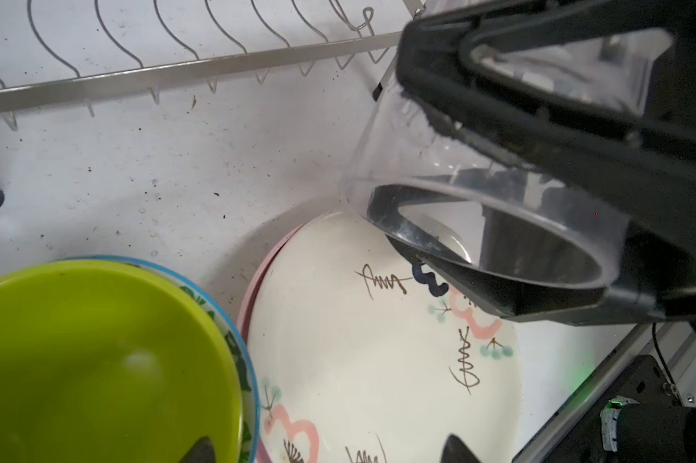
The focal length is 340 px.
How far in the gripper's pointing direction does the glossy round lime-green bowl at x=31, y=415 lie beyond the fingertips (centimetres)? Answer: Approximately 3.7 centimetres.
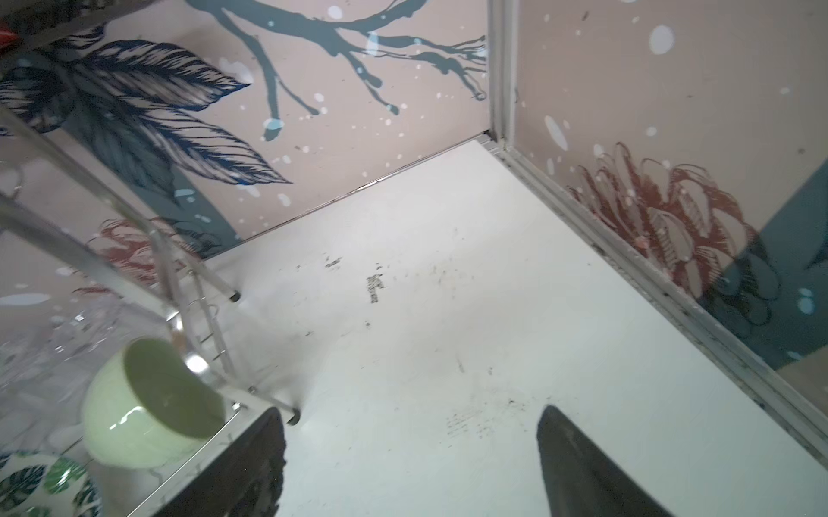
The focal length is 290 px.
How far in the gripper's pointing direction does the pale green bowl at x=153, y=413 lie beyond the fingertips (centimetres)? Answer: Approximately 9.8 centimetres.
